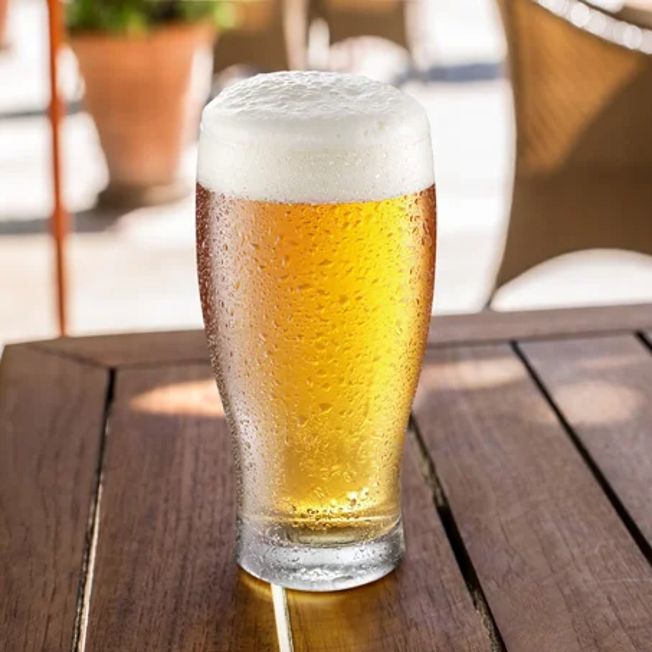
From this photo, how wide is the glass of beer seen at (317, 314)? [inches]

Somewhere near 2.9 inches.

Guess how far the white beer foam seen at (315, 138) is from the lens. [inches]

Around 26.7 inches.

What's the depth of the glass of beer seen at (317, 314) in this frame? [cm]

Approximately 68.1 centimetres.

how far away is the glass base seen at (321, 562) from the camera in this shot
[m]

It's 0.708 metres away.

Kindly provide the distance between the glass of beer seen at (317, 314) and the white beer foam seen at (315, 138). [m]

Close to 0.057 metres.

